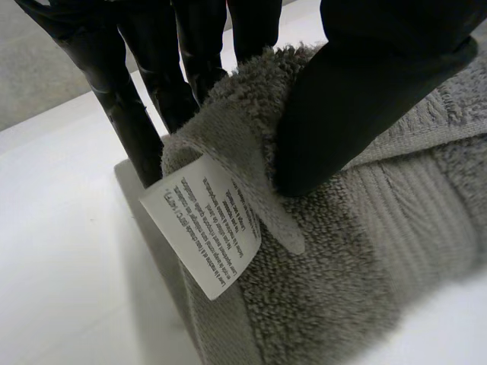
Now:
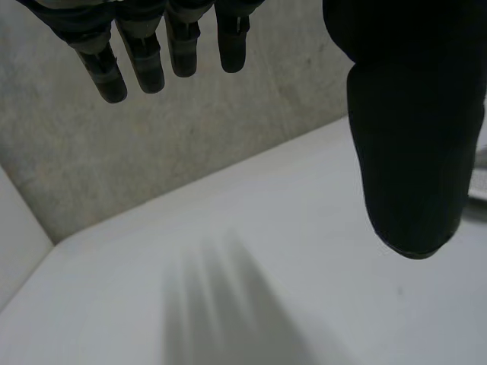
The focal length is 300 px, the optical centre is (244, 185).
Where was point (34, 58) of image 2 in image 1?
out of view
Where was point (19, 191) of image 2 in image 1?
out of view
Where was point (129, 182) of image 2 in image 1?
[36, 79]
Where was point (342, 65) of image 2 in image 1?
out of view
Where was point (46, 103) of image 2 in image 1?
out of view
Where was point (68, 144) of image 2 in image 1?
out of view
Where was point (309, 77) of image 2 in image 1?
out of view
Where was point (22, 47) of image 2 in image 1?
out of view
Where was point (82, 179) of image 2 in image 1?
out of view
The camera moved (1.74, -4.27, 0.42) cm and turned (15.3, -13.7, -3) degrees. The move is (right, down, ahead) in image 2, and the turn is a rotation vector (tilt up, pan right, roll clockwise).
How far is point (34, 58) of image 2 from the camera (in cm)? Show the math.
Match in image 1: out of view, so can't triangulate
Depth ≈ 54.4 cm
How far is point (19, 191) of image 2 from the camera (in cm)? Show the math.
Match in image 1: out of view, so can't triangulate
Depth ≈ 59.0 cm
